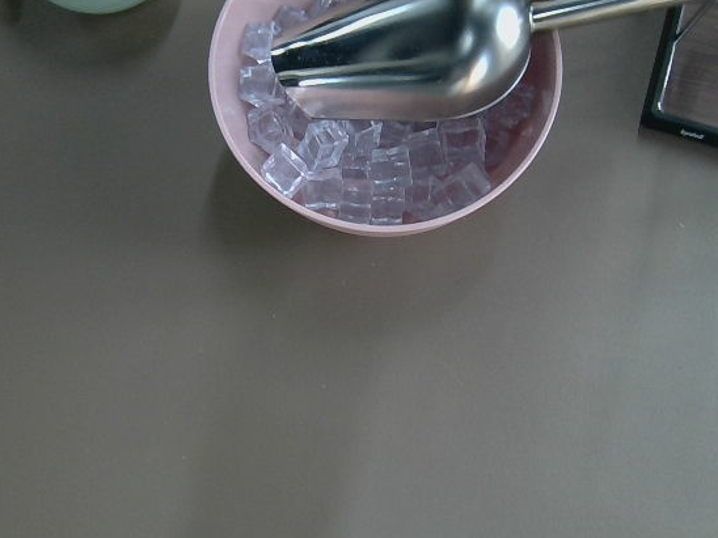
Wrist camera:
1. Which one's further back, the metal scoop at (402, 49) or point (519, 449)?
point (519, 449)
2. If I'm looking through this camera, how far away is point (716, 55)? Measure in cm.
about 42.6 cm
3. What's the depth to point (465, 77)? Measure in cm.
about 30.8 cm
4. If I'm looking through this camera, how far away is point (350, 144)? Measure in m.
about 0.385 m
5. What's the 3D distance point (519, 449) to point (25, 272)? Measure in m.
about 0.351 m
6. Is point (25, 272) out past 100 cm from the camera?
no
